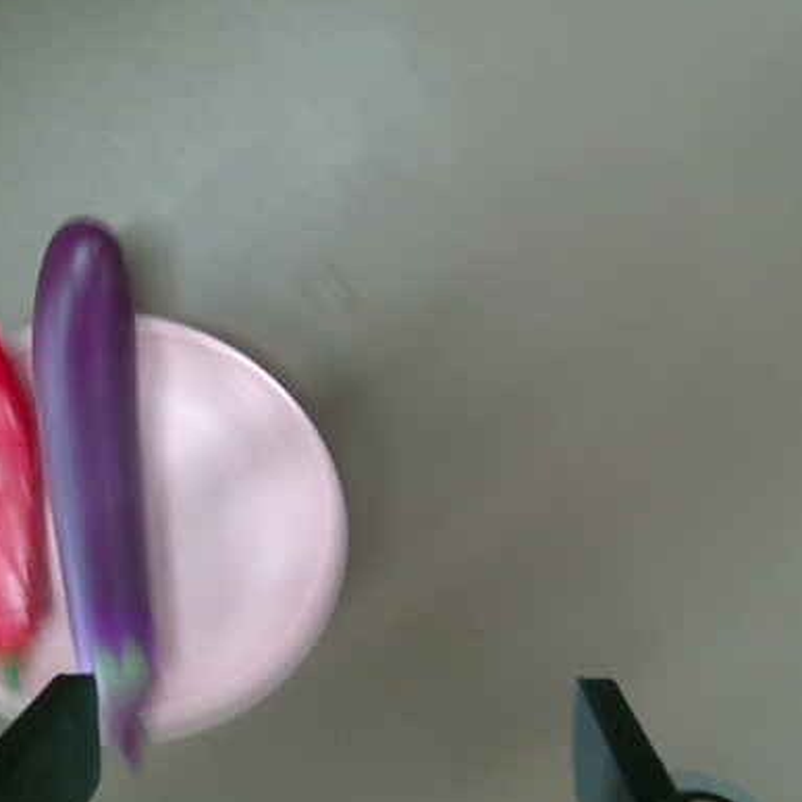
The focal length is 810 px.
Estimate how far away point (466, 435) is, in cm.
41.5
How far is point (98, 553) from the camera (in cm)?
34.5
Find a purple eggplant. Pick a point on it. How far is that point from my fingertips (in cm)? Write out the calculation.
Where the fingertips would meet: at (340, 693), depth: about 16.4 cm
Purple eggplant: at (86, 395), depth: about 32.9 cm
Ahead = object depth - fingertip depth = 32.9 - 16.4 = 16.5 cm
Right of the fingertips: about -11.4 cm
Down from the fingertips: about -6.0 cm
Total distance = sqrt(ahead^2 + right^2 + down^2) = sqrt(16.5^2 + (-11.4)^2 + (-6.0)^2) = 20.9 cm
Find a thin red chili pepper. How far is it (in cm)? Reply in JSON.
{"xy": [13, 566], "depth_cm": 36.1}
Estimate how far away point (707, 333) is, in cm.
42.6
